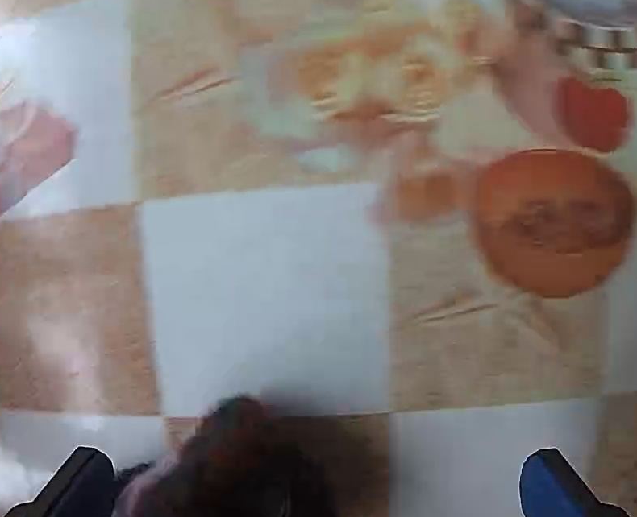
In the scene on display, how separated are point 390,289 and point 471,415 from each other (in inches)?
1.81

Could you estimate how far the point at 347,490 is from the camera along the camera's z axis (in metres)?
0.143

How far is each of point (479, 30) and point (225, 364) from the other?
11.9 cm

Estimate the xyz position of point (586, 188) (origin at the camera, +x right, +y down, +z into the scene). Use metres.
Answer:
(0.076, -0.021, 0.127)

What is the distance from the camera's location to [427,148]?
128mm

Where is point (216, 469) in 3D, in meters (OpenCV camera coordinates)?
(-0.025, 0.052, 0.114)

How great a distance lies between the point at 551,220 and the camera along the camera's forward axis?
129mm

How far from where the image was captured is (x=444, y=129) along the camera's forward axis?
0.127m

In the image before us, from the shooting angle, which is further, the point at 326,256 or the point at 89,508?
the point at 326,256

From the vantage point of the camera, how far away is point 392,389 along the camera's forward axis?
138 mm

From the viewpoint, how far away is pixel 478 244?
131mm

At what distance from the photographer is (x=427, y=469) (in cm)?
14.1

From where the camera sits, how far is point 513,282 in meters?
0.132

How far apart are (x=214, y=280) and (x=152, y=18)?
3.11 inches

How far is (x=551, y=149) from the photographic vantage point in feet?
0.413

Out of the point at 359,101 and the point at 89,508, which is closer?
the point at 89,508

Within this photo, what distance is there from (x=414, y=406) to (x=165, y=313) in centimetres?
7.7

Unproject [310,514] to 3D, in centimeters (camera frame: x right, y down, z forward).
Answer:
(-0.2, 6.9, 12.2)

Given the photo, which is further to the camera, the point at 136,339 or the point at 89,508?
the point at 136,339

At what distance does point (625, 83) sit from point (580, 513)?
0.118m

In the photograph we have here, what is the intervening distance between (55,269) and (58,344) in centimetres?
2.4
